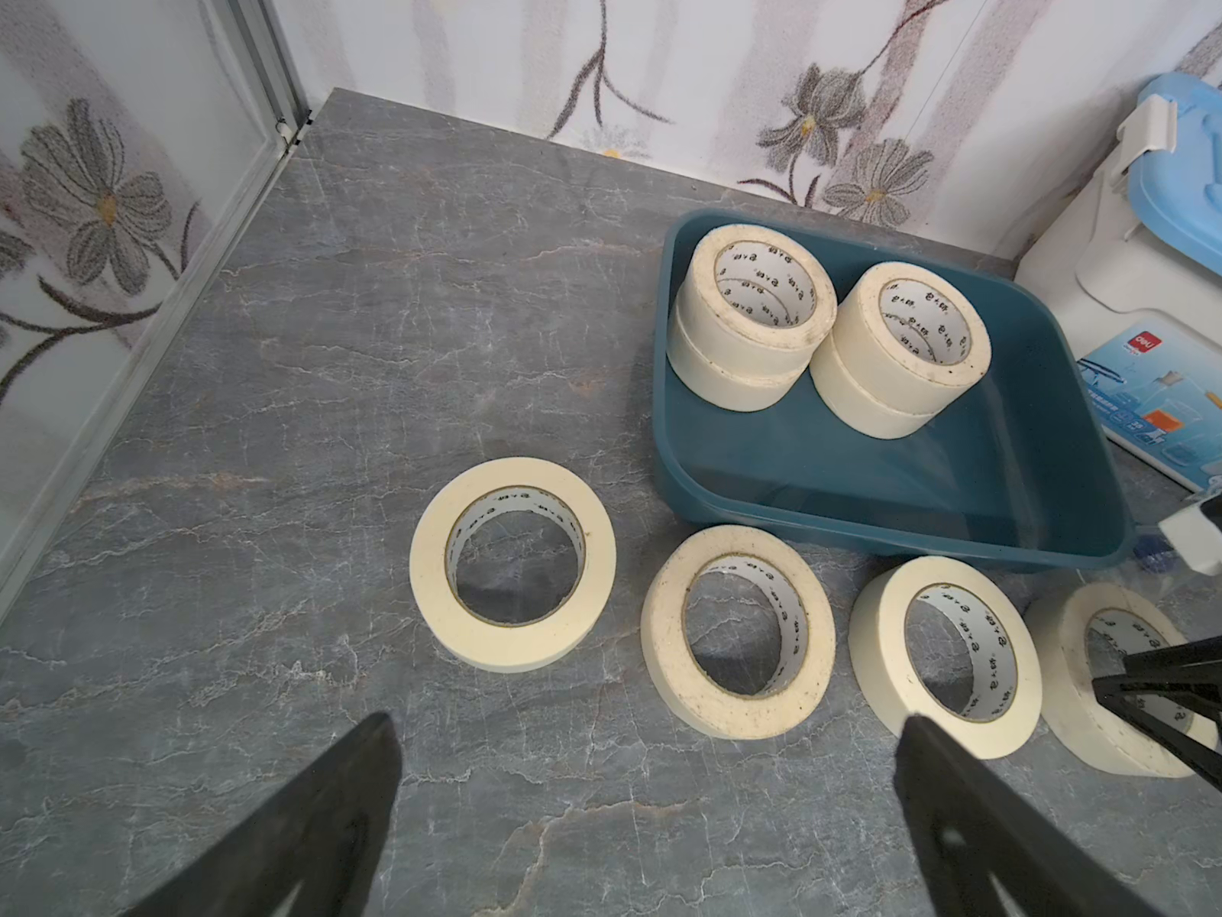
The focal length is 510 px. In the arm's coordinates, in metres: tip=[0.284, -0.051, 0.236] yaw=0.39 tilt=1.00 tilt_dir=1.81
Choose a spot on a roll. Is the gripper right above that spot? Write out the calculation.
Roll: at (509, 485)
Spot straight below the gripper: (552, 753)
Gap right in the picture ~ -0.040 m
Gap up in the picture ~ 0.135 m
Picture right, in the arm's axes = (cos(yaw), sin(yaw)) = (cos(0.39), sin(0.39)) = (0.925, 0.380)
Picture up, in the arm's axes = (-sin(yaw), cos(yaw)) = (-0.380, 0.925)
Move = gap right * picture right + gap up * picture up = -0.040 * (0.925, 0.380) + 0.135 * (-0.380, 0.925) = (-0.088, 0.110) m
Target = tip + move = (0.284, -0.051) + (-0.088, 0.110) = (0.196, 0.059) m
Distance to move = sqrt((-0.088)**2 + 0.110**2) = 0.141 m
Lined up (within 0.02 m)? 0.141 >= 0.02, so no
